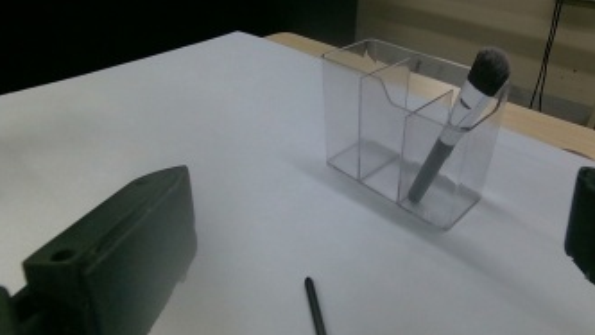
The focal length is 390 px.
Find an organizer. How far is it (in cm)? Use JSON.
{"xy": [391, 103], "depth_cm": 26.3}
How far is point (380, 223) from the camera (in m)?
0.289
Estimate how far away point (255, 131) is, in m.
0.396
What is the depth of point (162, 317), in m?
0.225
